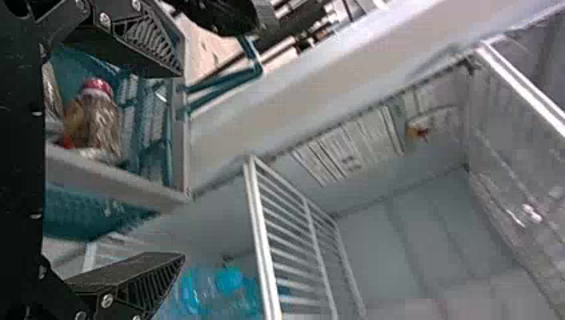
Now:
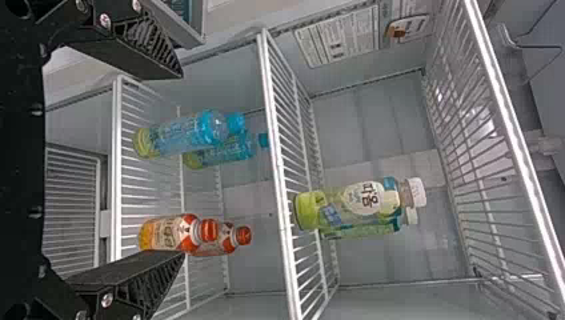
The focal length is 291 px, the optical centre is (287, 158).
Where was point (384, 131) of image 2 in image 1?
[437, 249]
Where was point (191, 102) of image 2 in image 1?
[191, 244]
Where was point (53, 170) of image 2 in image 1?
out of view
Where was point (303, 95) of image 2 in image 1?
[320, 217]
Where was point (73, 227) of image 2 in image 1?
out of view
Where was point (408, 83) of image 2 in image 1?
[452, 183]
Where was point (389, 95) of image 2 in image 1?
[431, 201]
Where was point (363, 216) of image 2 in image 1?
out of view
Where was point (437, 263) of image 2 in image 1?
out of view
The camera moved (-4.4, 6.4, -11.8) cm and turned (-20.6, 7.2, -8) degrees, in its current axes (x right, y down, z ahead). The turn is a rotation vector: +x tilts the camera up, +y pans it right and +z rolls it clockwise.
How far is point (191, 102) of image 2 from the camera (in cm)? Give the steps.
Match in image 1: (191, 244)
Lens distortion: small
Corrected for the turn = (191, 244) rotated by (20.6, -7.2, 8) degrees = (148, 122)
Disparity in x = 148 - 191 = -43 px
Pixels from centre = 148 - 287 = -139 px
Depth = (focal length * move right - pixels from centre * move ahead) / disparity = (291 * (-4.4) - (-139) * (-11.8)) / (-43) = (-1280.4 - 1640.2) / (-43) = -2920.6 / (-43) = 67.9 cm
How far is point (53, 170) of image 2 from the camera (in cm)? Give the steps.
Match in image 1: out of view, so can't triangulate
Estimated depth ≈ 81.0 cm
